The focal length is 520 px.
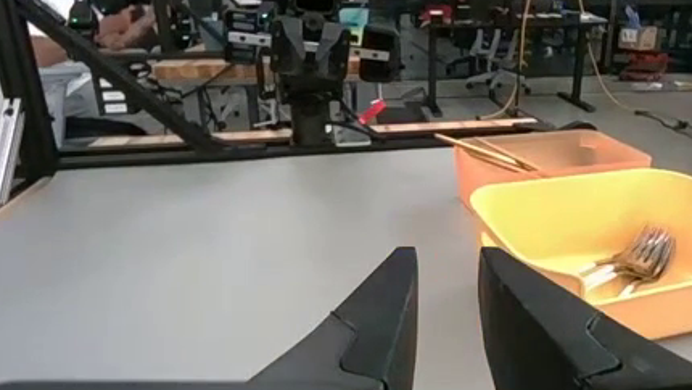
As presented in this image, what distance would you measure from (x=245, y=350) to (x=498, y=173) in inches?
13.75

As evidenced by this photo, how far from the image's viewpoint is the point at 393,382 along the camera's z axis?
2.43 inches

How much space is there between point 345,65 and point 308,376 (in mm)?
531

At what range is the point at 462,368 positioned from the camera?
1.126 feet

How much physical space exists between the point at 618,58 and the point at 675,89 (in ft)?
1.972

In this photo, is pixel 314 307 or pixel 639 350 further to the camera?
pixel 314 307

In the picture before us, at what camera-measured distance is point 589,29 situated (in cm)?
418.9

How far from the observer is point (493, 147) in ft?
2.037

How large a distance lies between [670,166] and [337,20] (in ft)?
9.924

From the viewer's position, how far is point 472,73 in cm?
439.3

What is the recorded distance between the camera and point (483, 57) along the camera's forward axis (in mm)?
4282

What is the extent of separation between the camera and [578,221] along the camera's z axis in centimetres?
44.5

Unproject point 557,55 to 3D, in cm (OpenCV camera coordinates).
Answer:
(190.9, -125.8, 452.2)

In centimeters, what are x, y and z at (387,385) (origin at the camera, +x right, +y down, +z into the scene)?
(0.5, 2.1, 5.9)

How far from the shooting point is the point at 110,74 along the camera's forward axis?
0.778 meters

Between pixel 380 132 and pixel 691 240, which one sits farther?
pixel 380 132

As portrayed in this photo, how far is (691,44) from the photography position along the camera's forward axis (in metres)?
4.469

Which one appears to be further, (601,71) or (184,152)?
(601,71)

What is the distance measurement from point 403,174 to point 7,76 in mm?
518

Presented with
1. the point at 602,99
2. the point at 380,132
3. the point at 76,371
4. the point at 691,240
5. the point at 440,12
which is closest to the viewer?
the point at 76,371

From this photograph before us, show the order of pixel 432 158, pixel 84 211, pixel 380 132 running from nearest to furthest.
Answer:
pixel 84 211
pixel 432 158
pixel 380 132

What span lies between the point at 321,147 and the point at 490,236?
17.90 inches

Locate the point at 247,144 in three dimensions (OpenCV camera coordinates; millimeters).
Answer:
(-144, -76, 800)
